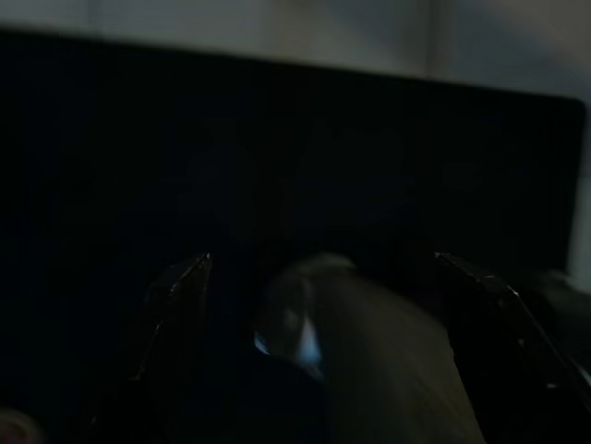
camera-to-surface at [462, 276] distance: 9.1cm
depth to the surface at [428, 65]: 64.7cm
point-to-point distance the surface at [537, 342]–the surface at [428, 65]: 67.7cm
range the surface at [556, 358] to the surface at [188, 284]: 7.8cm
